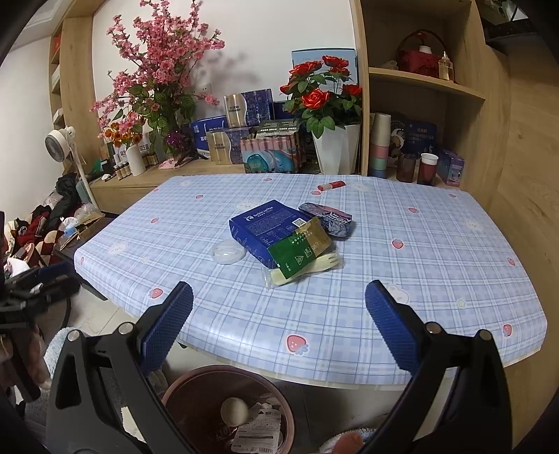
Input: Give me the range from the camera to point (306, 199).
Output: 22.0 inches
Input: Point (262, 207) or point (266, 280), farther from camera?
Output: Point (262, 207)
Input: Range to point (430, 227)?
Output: 16.2 inches
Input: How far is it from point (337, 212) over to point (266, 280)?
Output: 8.6 inches
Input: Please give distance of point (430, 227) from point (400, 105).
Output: 25.4 inches
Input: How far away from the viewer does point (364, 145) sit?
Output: 23.6 inches
